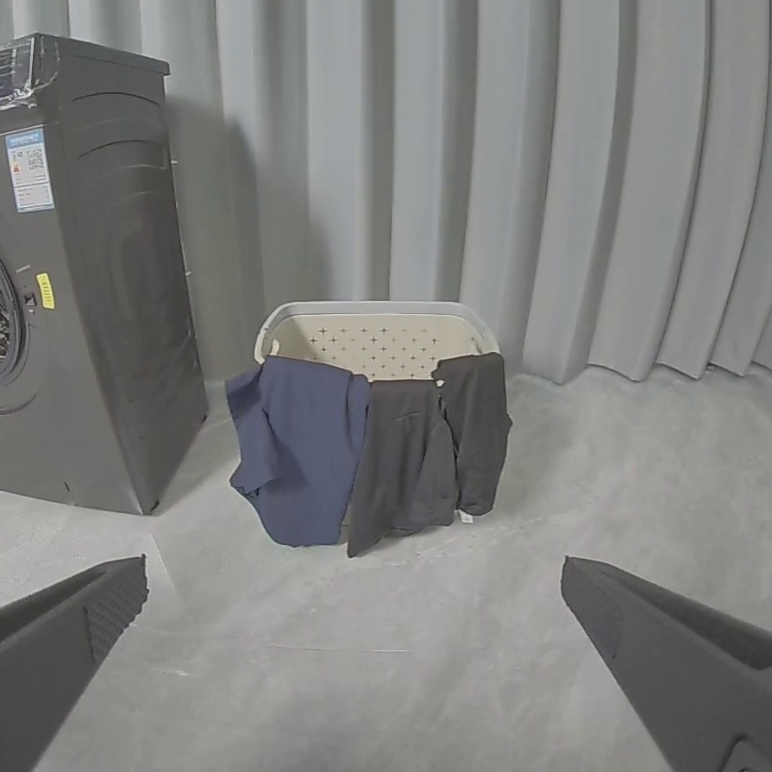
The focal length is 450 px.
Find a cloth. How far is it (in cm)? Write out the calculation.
Position in the image: (298, 414)
Edge pixels: (240, 446), (358, 459)
Apparent span = √((358 - 240)² + (459 - 446)²) = 119 px
Actual span ≈ 18.1 cm
Distance = focal length · actual span / apparent span = 450 · 18.1 / 119 = 68.4 cm
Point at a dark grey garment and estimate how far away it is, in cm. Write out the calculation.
Position in the image: (407, 464)
Edge pixels: (359, 465), (455, 473)
Apparent span = √((455 - 359)² + (473 - 465)²) = 96 px
Actual span ≈ 14.9 cm
Distance = focal length · actual span / apparent span = 450 · 14.9 / 96 = 69.8 cm
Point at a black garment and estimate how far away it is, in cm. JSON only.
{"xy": [471, 381], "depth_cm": 63.5}
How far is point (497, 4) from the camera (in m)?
0.867
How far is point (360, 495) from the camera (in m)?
0.688
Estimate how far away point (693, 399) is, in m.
1.141
